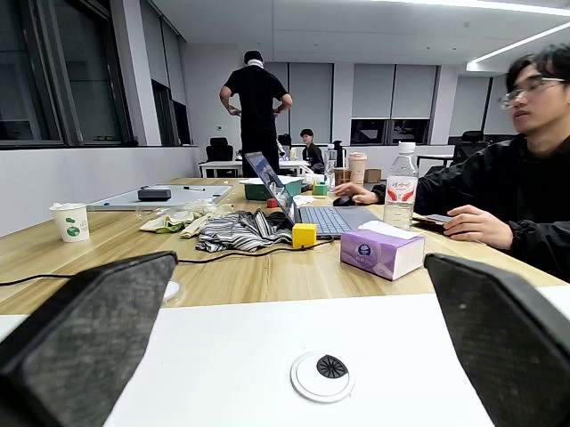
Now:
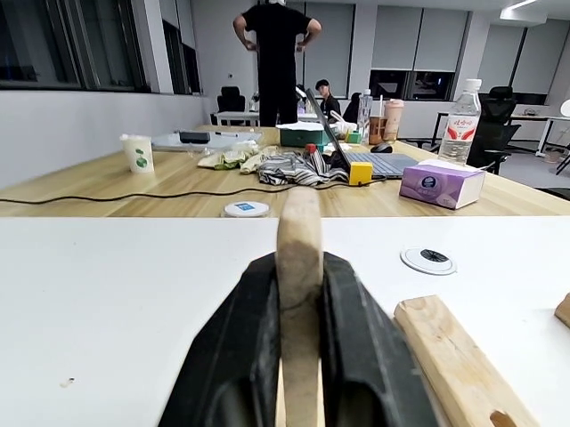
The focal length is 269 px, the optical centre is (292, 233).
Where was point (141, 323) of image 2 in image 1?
out of view
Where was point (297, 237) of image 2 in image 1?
moved
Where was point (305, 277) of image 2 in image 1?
out of view
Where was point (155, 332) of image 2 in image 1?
out of view
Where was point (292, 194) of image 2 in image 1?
moved
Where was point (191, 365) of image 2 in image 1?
on the gripper
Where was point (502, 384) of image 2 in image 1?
out of view
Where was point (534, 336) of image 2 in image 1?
out of view
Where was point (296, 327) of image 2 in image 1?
out of view
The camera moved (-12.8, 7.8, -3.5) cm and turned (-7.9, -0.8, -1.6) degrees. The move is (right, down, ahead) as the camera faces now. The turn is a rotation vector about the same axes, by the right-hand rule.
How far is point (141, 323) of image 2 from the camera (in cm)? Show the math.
Match in image 1: out of view, so can't triangulate
Depth by eye ≈ 18.6 cm
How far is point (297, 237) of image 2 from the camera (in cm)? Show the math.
Match in image 1: it moved, so can't triangulate
Depth by eye ≈ 6.8 cm
